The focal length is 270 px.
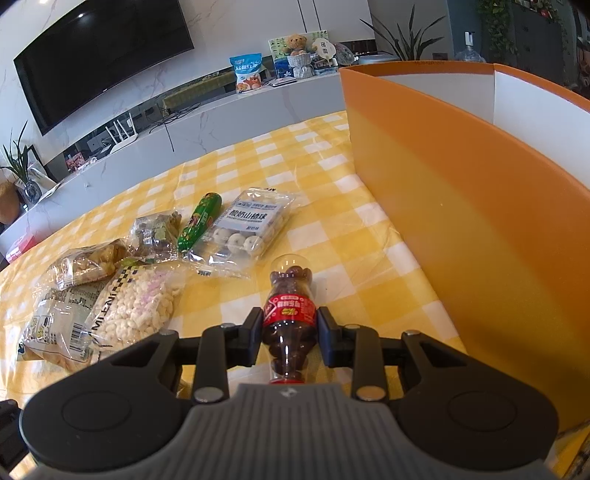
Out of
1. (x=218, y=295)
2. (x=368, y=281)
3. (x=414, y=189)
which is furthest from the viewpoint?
(x=218, y=295)

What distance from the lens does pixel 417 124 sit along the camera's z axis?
122 millimetres

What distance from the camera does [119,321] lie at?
172mm

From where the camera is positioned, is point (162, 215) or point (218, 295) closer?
point (218, 295)

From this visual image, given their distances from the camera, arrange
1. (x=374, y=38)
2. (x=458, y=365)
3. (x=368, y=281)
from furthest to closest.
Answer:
1. (x=374, y=38)
2. (x=368, y=281)
3. (x=458, y=365)

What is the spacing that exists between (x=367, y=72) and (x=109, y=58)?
1.68 m

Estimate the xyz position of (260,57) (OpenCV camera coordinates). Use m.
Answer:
(-0.184, -1.133, 1.362)

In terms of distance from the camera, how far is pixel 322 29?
4.357 feet

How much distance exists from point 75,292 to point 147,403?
0.22 metres

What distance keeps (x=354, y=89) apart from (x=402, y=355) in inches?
7.92

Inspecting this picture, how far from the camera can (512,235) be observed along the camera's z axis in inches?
3.00

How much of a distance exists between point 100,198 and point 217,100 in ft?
3.12

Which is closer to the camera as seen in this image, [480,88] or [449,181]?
[449,181]

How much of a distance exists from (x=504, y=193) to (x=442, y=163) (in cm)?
4.2

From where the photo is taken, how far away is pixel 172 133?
52.57 inches

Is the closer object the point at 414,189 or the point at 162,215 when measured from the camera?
the point at 414,189

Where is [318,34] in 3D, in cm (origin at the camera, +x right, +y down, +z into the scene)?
(16.8, -132.0, 132.9)

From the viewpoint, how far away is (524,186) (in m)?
0.06

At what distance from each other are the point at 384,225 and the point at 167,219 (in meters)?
0.20

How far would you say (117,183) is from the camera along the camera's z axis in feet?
4.59

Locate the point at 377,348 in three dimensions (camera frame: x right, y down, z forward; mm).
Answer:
(27, 31, 79)

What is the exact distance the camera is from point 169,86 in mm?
1364

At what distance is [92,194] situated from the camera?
4.546 feet
